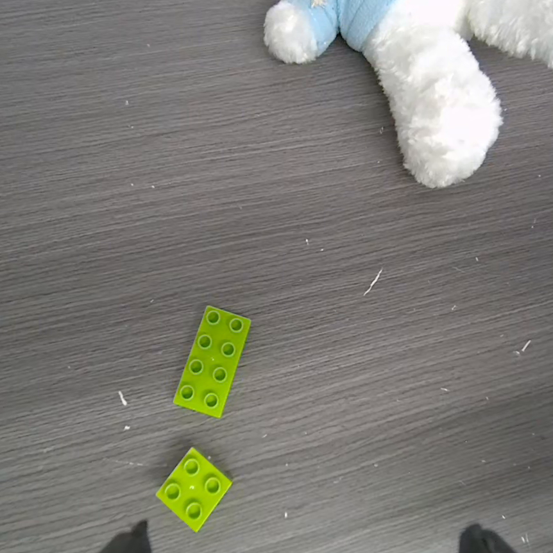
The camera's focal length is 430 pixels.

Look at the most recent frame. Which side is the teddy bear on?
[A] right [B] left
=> [A]
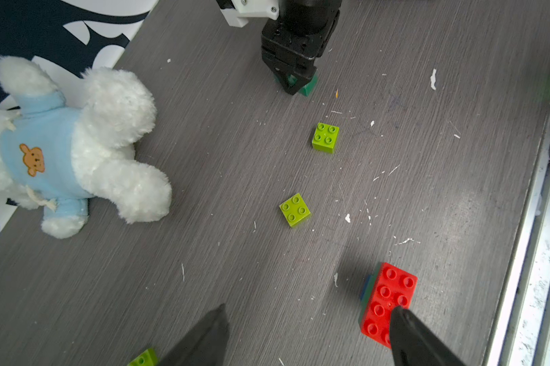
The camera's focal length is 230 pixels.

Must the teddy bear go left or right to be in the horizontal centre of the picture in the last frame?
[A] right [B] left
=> [A]
